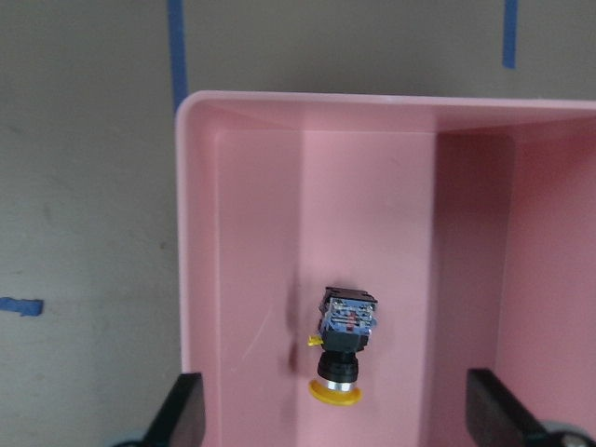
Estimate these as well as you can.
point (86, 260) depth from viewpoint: 30.1 cm
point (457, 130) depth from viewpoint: 30.6 cm
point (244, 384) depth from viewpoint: 32.0 cm
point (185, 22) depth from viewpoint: 28.6 cm
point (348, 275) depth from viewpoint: 32.0 cm
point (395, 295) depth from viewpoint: 32.7 cm
